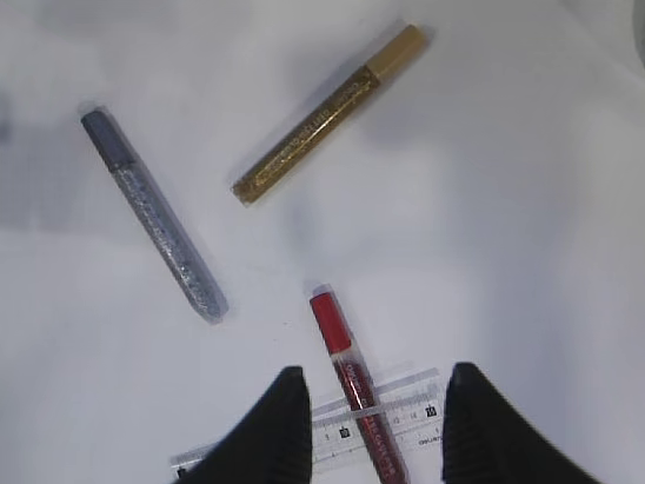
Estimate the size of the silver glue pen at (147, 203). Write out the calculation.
True size ≈ 13.0 cm
Edges: (91, 112), (219, 319)
Size in the image = √((219 - 91)² + (319 - 112)²) = 243 px
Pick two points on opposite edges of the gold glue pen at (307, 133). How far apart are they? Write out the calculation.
True size ≈ 13.1 cm
Edges: (237, 197), (421, 31)
Size in the image = √((421 - 237)² + (197 - 31)²) = 248 px
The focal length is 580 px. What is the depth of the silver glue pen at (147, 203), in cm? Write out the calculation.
Depth = focal length × true size / size in the image = 580 × 13.0 / 243 = 31.0 cm
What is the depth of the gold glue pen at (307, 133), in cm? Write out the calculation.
Depth = focal length × true size / size in the image = 580 × 13.1 / 248 = 30.6 cm
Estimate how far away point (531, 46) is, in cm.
31.0
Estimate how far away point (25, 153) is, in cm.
32.6
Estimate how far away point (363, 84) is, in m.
0.304
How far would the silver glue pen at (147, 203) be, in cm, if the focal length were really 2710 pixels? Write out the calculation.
Depth = focal length × true size / size in the image = 2710 × 13.0 / 243 = 145.0 cm
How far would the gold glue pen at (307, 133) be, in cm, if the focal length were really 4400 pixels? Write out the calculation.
Depth = focal length × true size / size in the image = 4400 × 13.1 / 248 = 232.4 cm
